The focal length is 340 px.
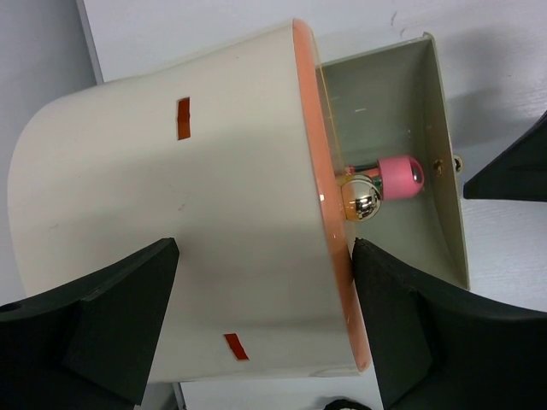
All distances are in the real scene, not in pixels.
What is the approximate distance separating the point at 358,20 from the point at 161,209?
12.35 inches

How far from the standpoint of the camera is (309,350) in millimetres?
159

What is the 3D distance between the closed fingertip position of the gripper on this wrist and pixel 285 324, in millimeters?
38

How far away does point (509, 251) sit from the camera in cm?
35.5

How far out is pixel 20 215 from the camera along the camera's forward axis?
0.17 m

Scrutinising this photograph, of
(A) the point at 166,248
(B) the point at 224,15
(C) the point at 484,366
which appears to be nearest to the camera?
(C) the point at 484,366

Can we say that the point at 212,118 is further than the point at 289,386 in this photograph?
No

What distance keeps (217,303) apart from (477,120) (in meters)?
0.33

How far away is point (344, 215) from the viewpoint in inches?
6.09

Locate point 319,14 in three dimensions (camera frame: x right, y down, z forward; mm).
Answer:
(46, -205, 357)

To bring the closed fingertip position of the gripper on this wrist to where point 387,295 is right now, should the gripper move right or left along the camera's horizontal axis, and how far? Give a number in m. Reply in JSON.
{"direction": "right", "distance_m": 0.041}

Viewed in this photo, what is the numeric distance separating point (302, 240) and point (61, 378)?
9.0cm

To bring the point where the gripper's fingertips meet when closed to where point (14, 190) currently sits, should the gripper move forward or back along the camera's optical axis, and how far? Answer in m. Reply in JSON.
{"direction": "forward", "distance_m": 0.021}

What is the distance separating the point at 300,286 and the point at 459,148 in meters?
0.29

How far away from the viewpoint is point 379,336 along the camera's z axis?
0.369ft

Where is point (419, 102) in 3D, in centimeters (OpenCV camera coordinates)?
(13.6, -9.7, 31.7)

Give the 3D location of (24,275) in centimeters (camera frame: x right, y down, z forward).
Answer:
(-13.2, 3.7, 17.4)

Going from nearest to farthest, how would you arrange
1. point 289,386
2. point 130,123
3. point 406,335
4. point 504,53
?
point 406,335, point 130,123, point 504,53, point 289,386

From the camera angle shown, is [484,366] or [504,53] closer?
[484,366]

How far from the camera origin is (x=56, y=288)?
0.298 feet

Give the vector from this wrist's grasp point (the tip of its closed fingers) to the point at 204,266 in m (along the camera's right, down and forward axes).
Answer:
(-0.025, 0.009, 0.000)

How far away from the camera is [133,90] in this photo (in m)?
0.17

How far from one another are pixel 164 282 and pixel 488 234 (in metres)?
0.35

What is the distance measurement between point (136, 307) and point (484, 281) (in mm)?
377

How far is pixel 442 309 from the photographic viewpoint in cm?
7.1

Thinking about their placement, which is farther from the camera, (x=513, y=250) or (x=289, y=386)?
(x=289, y=386)

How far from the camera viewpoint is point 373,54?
264 mm
